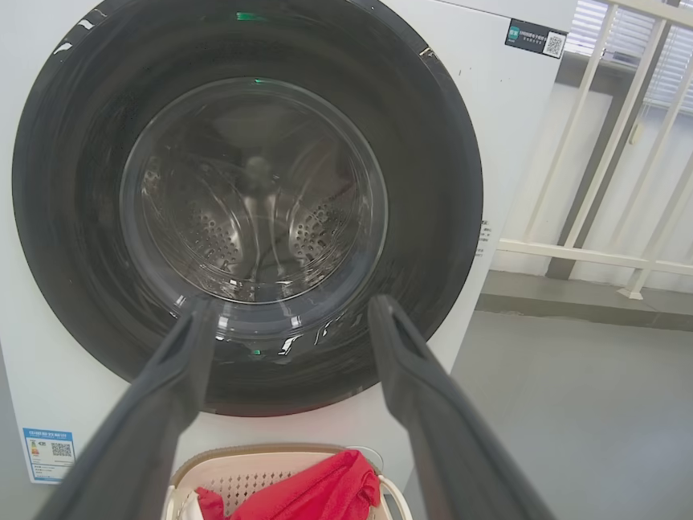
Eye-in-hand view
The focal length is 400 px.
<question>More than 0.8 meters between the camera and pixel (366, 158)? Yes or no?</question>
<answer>no</answer>
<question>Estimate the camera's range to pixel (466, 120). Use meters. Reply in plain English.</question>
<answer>The camera is separated from pixel (466, 120) by 0.382 meters.</answer>
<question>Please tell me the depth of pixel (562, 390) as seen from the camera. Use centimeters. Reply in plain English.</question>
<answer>In camera coordinates, pixel (562, 390) has a depth of 106.7 centimeters.</answer>
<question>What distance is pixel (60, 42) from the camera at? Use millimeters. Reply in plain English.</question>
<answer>The distance between the lens and pixel (60, 42) is 297 millimeters.</answer>
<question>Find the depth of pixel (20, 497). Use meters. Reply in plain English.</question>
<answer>The distance between the lens and pixel (20, 497) is 0.508 meters.</answer>
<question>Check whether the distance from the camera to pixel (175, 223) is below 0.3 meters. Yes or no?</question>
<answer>no</answer>
